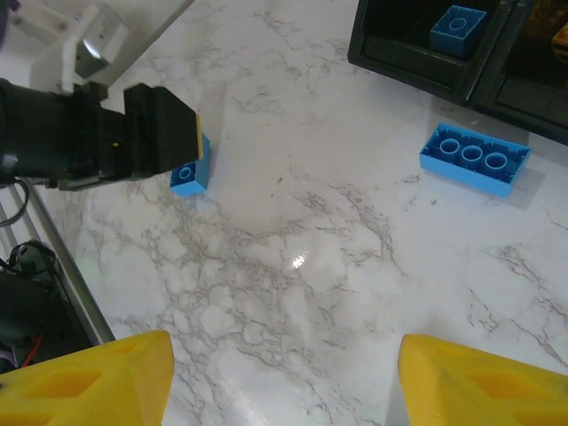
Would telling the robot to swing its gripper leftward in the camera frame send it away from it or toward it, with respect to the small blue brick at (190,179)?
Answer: toward it
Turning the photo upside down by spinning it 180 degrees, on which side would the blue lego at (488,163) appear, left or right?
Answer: left
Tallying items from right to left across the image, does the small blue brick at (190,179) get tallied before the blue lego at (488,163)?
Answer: no
